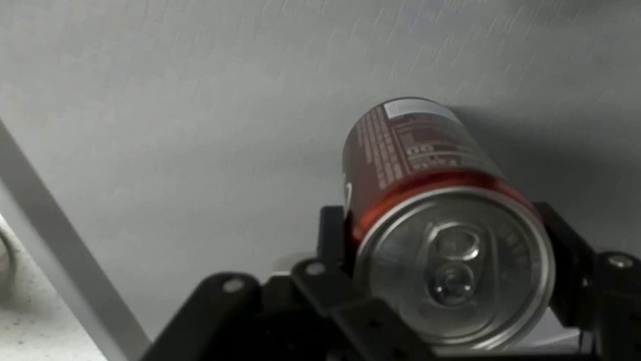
Measure the straight-line distance from the red can at (439,205) to the tray at (163,91).
Answer: ~170 mm
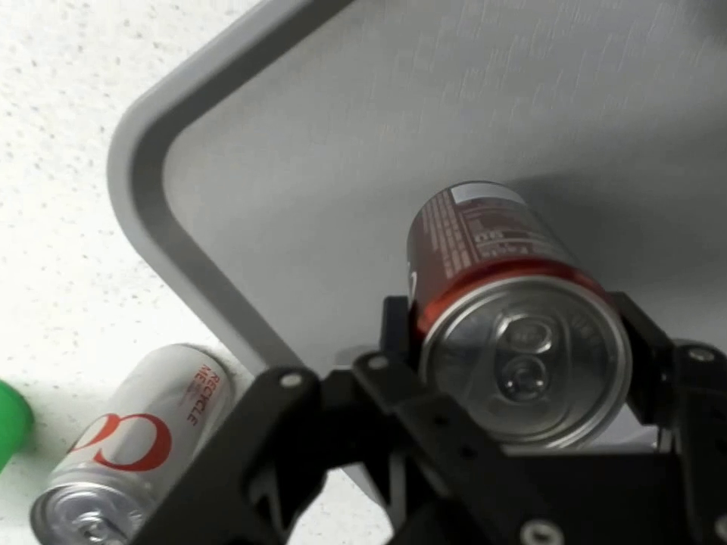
Measure the straight-line distance from the point at (198,424) to the can at (490,235).
Answer: ~197 mm
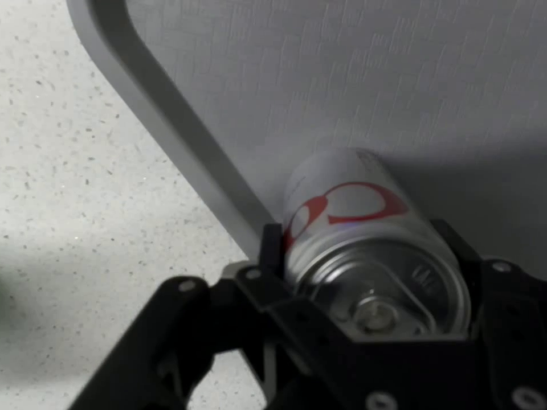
Measure the straight-line distance from the point at (70,211) to the silvery can at (342,200).
Answer: ~164 mm
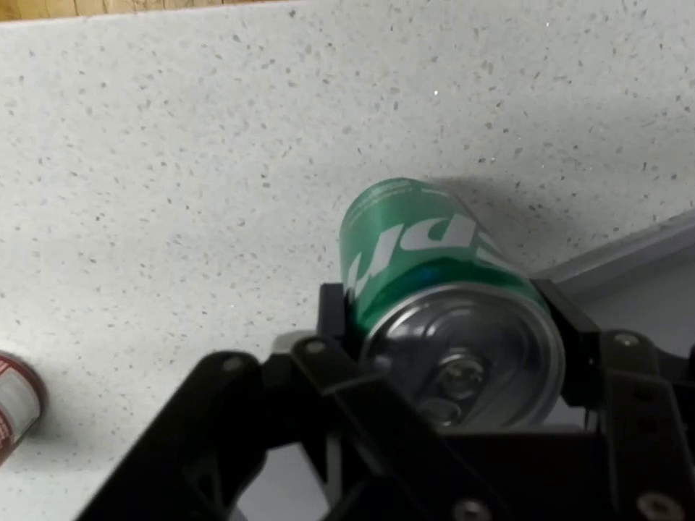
Measure the straight-line distance from the green can at (411,236) to the point at (158,371).
Answer: ~199 mm
